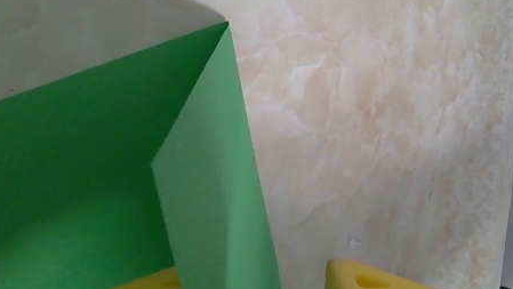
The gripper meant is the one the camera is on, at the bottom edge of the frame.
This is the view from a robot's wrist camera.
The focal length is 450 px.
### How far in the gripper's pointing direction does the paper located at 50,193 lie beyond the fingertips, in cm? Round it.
Looking down the gripper's axis, the fingertips are behind the paper located at 50,193 by 2 cm.

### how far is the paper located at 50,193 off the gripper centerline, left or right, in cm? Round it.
The lateral shift required before the jaws line up with the paper located at 50,193 is 5 cm to the left.

